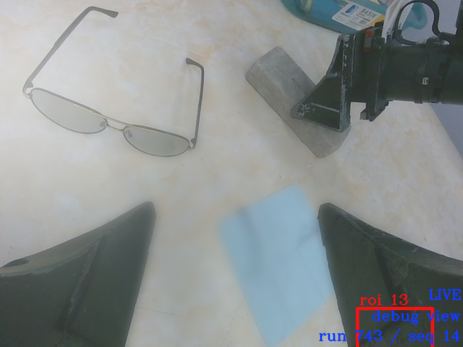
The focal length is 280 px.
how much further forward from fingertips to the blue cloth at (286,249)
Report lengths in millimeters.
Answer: 60
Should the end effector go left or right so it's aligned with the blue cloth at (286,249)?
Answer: right
